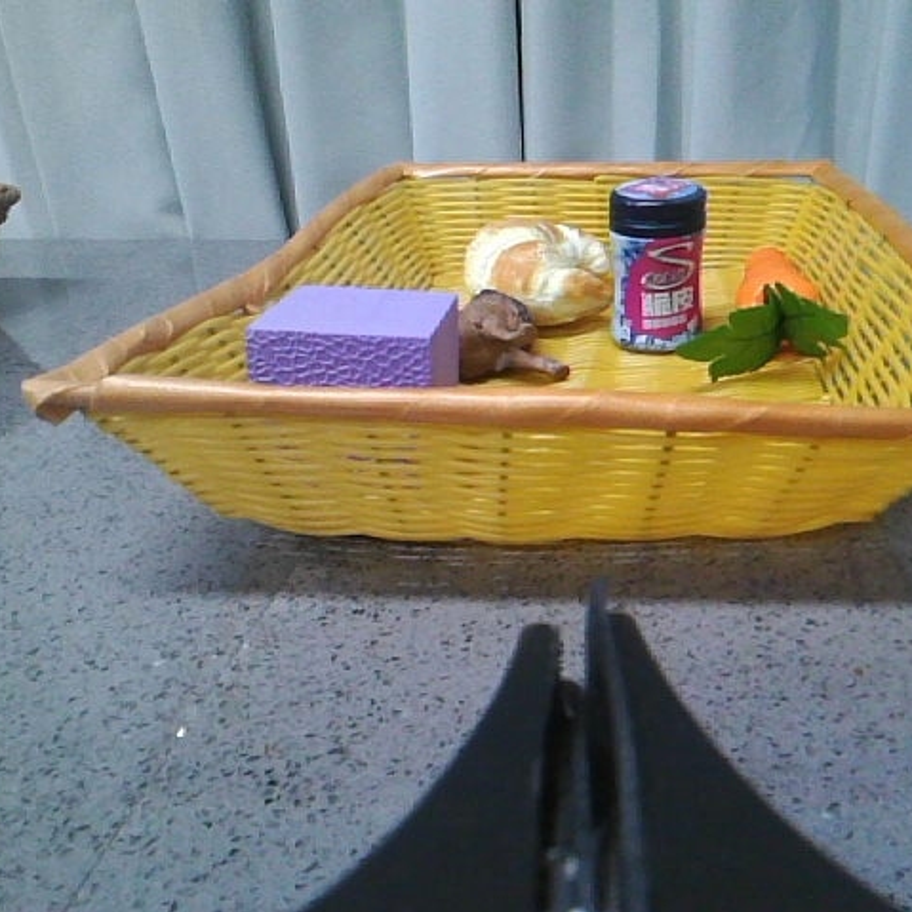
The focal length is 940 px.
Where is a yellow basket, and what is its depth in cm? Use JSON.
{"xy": [634, 448], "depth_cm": 25.6}
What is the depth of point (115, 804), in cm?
22.0
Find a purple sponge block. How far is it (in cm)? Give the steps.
Pixel: (330, 334)
Edge pixels: (248, 336), (457, 336)
Size in the image = 457 - 248 = 209 px
Physical size ≈ 6.9 cm
Distance from the camera = focal length * physical size / size in the image = 940 * 6.9 / 209 = 31.0 cm
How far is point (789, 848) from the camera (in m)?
0.068
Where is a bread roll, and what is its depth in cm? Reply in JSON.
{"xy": [551, 265], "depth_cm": 48.5}
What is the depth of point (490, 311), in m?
0.441
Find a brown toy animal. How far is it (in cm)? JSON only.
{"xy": [499, 332], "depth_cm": 43.1}
